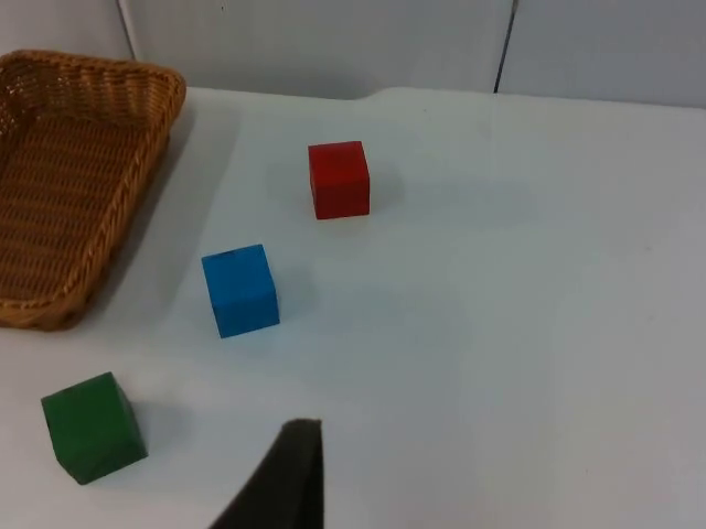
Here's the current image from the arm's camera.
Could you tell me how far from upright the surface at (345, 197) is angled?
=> around 1°
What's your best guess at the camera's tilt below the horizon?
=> around 53°
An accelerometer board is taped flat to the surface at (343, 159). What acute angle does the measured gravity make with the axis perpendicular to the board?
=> around 1°
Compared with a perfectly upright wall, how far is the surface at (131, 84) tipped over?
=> around 20°
